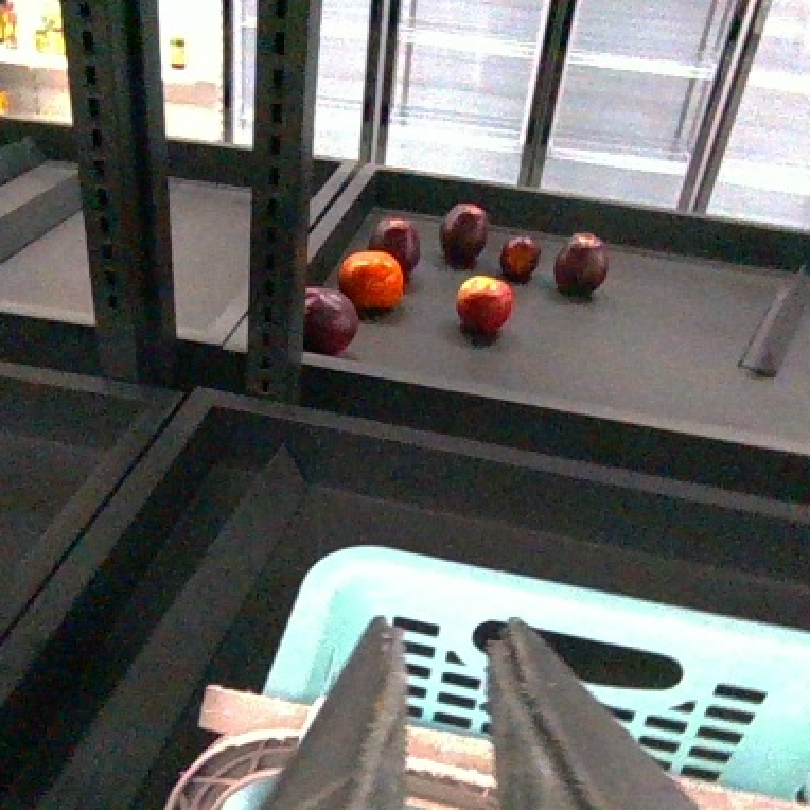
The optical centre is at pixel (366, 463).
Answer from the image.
What is the position of the red apple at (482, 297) in cm, measured from the camera along the axes x right, y down, z forward?
15.7, -22.1, 113.4

